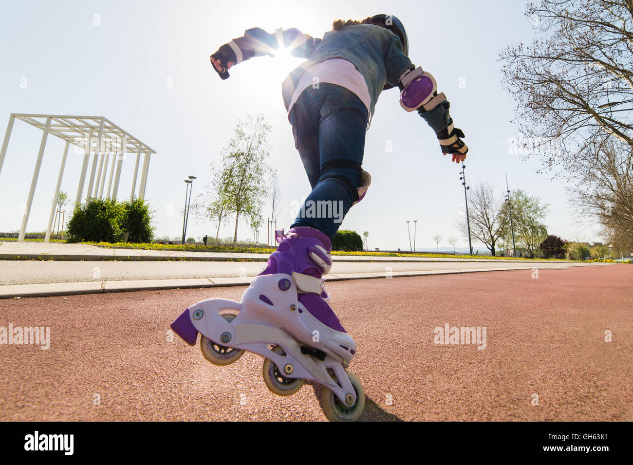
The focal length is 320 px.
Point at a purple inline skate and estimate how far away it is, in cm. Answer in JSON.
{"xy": [284, 325], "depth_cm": 51.8}
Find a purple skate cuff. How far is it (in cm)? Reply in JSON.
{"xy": [312, 234], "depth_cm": 59.4}
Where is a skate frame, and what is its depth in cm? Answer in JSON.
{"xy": [269, 333], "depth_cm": 50.8}
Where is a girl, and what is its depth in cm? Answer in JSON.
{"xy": [333, 182], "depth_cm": 63.8}
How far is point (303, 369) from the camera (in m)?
0.500
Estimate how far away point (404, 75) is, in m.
0.836
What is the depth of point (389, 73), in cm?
84.7
